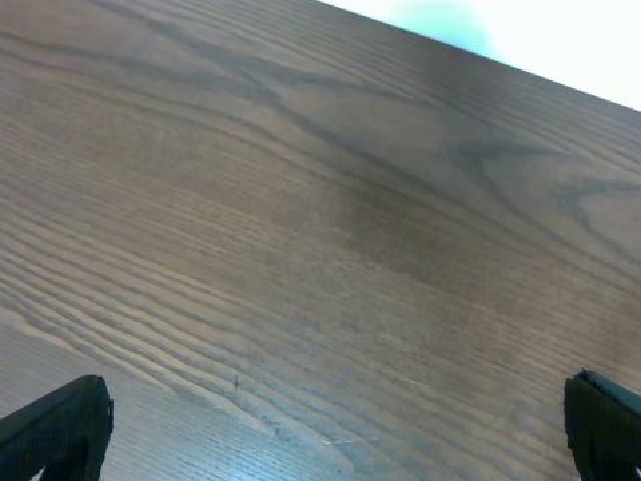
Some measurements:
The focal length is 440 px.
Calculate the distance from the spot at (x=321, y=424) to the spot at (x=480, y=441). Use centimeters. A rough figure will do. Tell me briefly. About 11 centimeters.
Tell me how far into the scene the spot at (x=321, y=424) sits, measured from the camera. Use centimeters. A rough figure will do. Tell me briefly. I'd say 31 centimeters.
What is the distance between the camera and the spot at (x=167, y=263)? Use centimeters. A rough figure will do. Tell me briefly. Around 35 centimeters.
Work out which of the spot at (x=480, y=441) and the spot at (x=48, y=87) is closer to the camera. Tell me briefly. The spot at (x=480, y=441), by the look of it.
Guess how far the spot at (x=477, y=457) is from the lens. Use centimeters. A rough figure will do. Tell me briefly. That's 30 centimeters.
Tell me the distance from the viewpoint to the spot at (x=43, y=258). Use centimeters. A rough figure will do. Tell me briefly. The spot at (x=43, y=258) sits about 35 centimeters away.
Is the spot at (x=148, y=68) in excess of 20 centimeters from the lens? Yep
